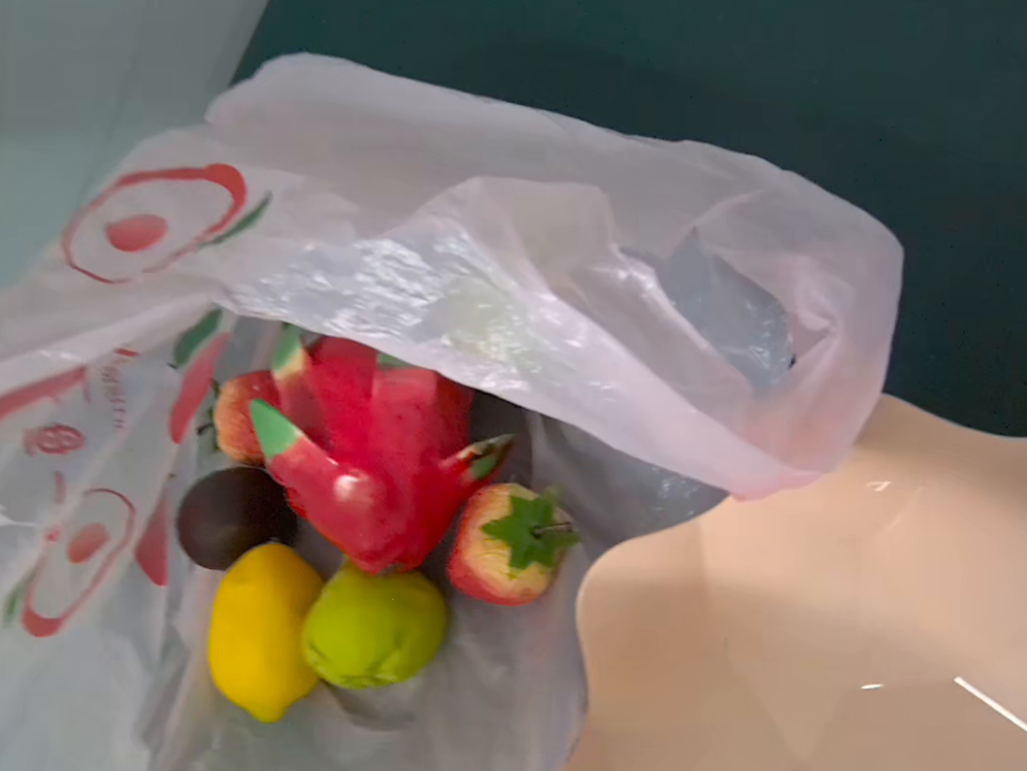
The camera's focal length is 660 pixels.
Give the pixel coordinates of a dark round fruit. If something is missing from the image, reply "absent".
[229, 515]
Give a pixel on a lemon, and its distance along the optical axis in inches. If something is missing from the image, reply "absent".
[258, 631], 13.4 inches
Give the pixel coordinates of a strawberry. If something is missing from the image, reply "absent".
[506, 544]
Find the green fruit and give the pixel. If something is missing from the image, reply "absent".
[375, 626]
